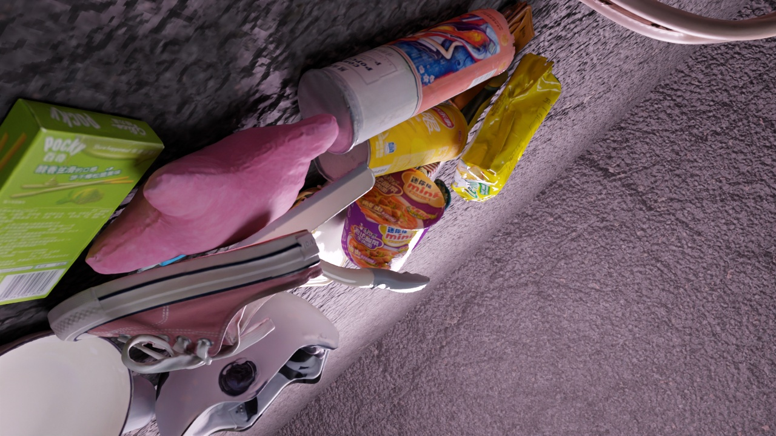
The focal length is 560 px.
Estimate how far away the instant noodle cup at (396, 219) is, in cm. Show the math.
Opposite edges: (425, 174), (353, 263)
Physical span parallel to the image plane: about 13.3 cm
Span in the image = sqrt((425 - 353)^2 + (263 - 174)^2) = 114 px
Depth = focal length * physical span / span in the image = 560 * 13.3 / 114 = 65.3 cm
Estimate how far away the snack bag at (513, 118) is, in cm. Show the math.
Opposite edges: (551, 61), (465, 200)
Physical span parallel to the image plane: about 21.7 cm
Span in the image = sqrt((551 - 465)^2 + (200 - 61)^2) = 163 px
Depth = focal length * physical span / span in the image = 560 * 21.7 / 163 = 74.6 cm
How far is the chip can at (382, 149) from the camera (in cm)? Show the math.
Opposite edges: (328, 180), (466, 122)
Physical span parallel to the image plane: about 16.3 cm
Span in the image = sqrt((466 - 328)^2 + (180 - 122)^2) = 150 px
Depth = focal length * physical span / span in the image = 560 * 16.3 / 150 = 60.9 cm
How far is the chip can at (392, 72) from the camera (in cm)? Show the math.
Opposite edges: (302, 117), (502, 15)
Physical span parallel to the image plane: about 20.2 cm
Span in the image = sqrt((502 - 302)^2 + (117 - 15)^2) = 225 px
Depth = focal length * physical span / span in the image = 560 * 20.2 / 225 = 50.3 cm
